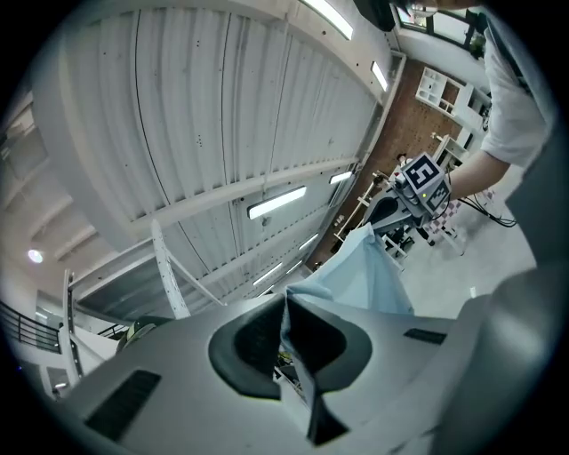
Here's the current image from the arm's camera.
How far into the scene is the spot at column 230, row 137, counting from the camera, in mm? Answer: Roughly 1256 millimetres.
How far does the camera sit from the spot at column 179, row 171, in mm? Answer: Roughly 1107 millimetres.
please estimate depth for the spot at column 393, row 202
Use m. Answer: Roughly 0.241 metres.
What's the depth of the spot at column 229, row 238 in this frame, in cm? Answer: Roughly 242.0 centimetres.
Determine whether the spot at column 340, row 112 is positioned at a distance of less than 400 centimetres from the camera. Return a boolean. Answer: True
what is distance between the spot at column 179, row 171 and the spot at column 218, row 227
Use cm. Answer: Roughly 110.7 centimetres.
